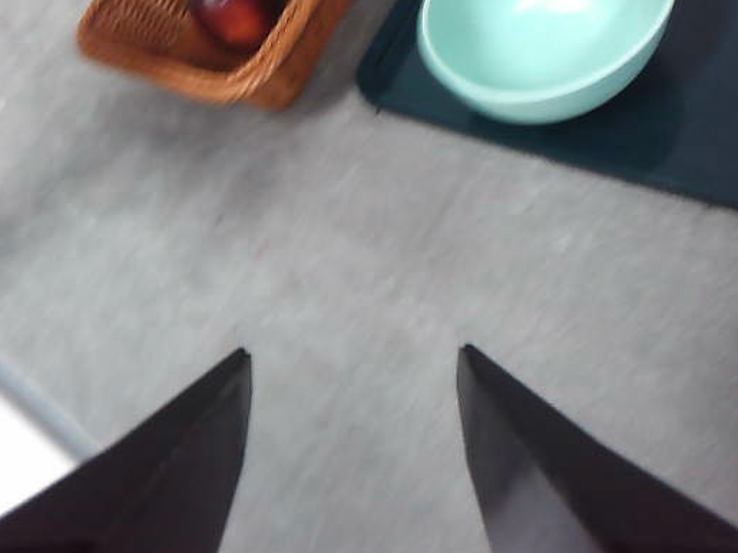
Operator: Which side of centre would the bowl at (548, 7) appear on in a copy of this photo wrongly mirrored left-to-right once, left or right?
Robot: Left.
Operator: Where would you grab the bowl at (548, 7), its right or left side, to pull it in toward the middle of the image?
Robot: Left.
